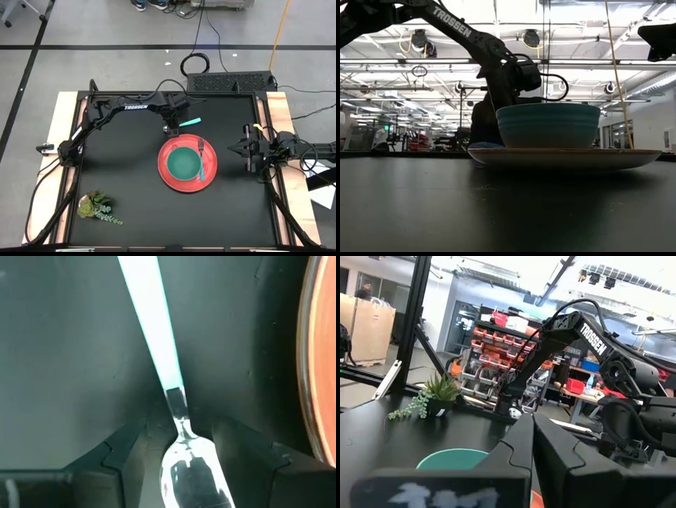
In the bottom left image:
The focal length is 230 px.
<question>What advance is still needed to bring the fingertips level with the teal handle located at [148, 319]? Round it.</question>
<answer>About 1 centimeter</answer>
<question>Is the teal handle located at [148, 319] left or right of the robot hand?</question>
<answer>Left</answer>
